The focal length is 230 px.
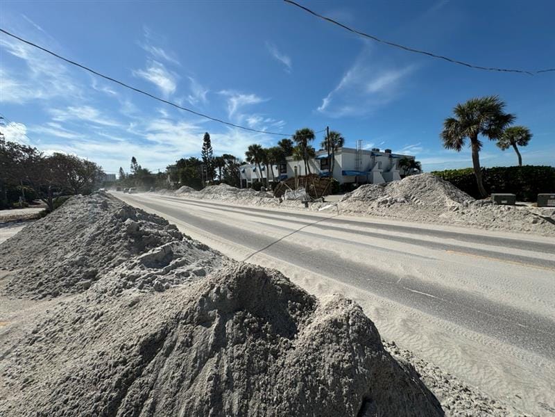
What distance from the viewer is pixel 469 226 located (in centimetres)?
1025

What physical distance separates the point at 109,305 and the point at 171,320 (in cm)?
165

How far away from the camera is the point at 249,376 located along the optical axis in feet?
5.92

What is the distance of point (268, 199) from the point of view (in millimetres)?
23812

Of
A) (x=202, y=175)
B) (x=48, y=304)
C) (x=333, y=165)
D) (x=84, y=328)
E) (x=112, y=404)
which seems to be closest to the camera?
(x=112, y=404)

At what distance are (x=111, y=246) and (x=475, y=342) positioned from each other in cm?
682

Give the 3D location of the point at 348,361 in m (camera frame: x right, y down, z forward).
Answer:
(0.57, 1.21, 1.82)

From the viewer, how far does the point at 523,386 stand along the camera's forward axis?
240cm

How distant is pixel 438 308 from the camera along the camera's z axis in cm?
390

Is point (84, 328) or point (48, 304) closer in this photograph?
point (84, 328)

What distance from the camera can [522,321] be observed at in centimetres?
345

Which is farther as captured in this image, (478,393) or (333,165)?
(333,165)

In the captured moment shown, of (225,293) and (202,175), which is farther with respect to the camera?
(202,175)

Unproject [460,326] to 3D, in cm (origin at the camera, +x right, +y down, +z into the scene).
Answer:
(273, 176, 340)

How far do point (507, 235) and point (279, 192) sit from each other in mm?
19097

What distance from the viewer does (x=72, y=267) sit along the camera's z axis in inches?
191

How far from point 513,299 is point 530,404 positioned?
257cm

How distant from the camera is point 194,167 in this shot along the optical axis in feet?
212

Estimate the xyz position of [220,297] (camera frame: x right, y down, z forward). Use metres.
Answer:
(-0.56, 0.87, 2.23)

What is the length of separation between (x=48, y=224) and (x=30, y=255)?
8.33ft

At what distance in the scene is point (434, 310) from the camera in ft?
12.6

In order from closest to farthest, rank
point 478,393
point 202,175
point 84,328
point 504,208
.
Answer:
point 478,393
point 84,328
point 504,208
point 202,175

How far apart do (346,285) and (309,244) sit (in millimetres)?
3171
